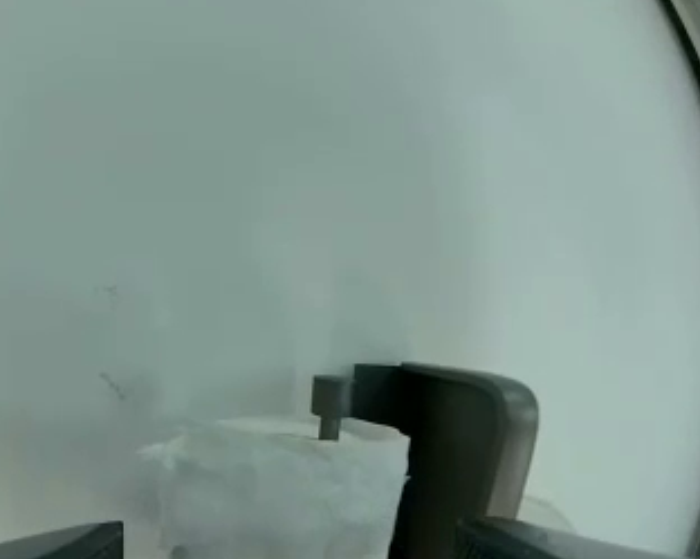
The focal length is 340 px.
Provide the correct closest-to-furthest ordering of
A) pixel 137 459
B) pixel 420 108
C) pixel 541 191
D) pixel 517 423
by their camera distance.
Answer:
pixel 517 423 → pixel 137 459 → pixel 420 108 → pixel 541 191

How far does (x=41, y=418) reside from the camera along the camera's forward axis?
0.392 feet

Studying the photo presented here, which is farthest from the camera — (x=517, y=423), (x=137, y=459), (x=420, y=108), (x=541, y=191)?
(x=541, y=191)

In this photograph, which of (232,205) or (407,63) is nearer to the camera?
(232,205)

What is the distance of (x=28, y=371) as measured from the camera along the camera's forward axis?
0.12m

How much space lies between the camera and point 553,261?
28.8 cm

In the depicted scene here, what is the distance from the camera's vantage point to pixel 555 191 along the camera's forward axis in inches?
11.78

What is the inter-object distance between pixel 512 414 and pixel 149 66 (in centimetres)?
25.0

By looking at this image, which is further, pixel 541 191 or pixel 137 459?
pixel 541 191

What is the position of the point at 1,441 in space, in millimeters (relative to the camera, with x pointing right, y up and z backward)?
(-181, -75, -106)

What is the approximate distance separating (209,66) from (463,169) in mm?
180

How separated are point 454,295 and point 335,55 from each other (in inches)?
7.07

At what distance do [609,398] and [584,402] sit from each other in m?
0.06

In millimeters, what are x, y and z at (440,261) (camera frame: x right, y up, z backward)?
(61, 13, -233)

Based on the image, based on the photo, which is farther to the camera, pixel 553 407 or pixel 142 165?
pixel 553 407

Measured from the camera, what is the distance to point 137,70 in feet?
0.53

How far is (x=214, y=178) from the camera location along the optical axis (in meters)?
0.17

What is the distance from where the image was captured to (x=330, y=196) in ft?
0.67

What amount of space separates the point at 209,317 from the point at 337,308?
0.07m

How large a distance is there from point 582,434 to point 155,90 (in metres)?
0.46

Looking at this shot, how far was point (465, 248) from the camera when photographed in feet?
0.80

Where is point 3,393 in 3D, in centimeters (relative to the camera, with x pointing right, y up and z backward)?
(-17.6, -4.9, -11.2)

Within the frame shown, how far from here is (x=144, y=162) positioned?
0.520 feet
